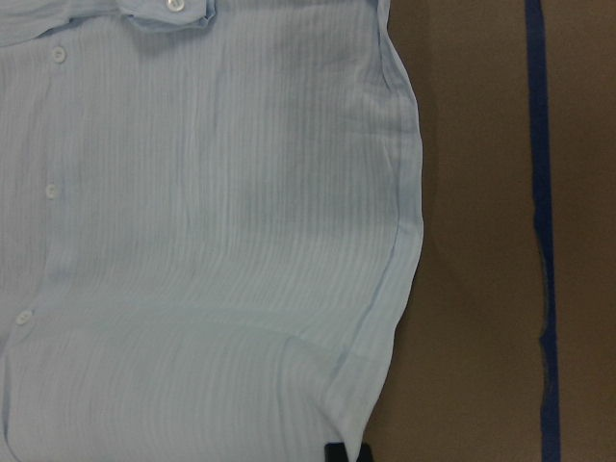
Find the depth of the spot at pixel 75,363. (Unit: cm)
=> The spot at pixel 75,363 sits about 31.3 centimetres away.
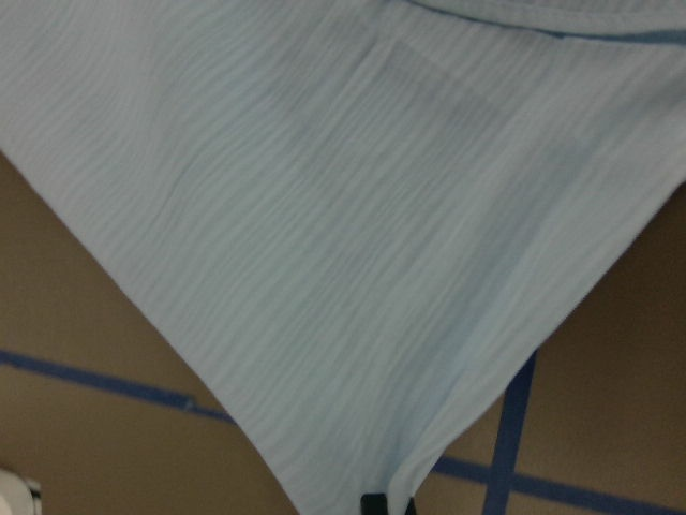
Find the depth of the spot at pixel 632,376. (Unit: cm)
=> The spot at pixel 632,376 sits about 20.0 centimetres away.
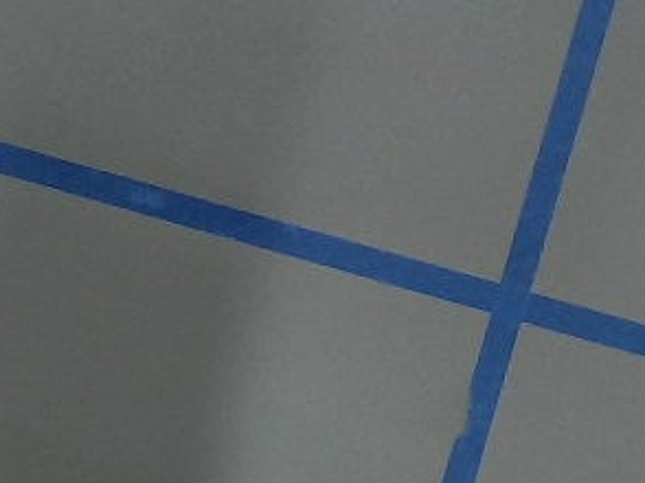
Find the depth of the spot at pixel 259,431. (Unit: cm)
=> The spot at pixel 259,431 sits about 32.6 centimetres away.
